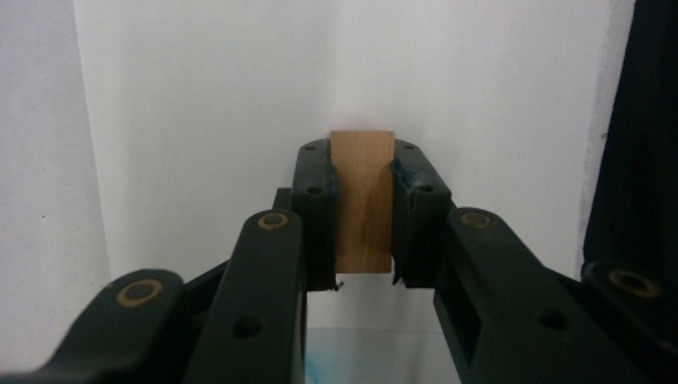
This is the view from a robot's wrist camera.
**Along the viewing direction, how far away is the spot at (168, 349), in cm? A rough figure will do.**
6 cm

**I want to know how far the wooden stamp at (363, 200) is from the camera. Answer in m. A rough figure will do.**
0.09 m

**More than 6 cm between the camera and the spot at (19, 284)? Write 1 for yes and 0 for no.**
1

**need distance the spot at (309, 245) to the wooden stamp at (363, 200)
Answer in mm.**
21 mm

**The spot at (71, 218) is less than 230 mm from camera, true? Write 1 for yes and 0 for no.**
1

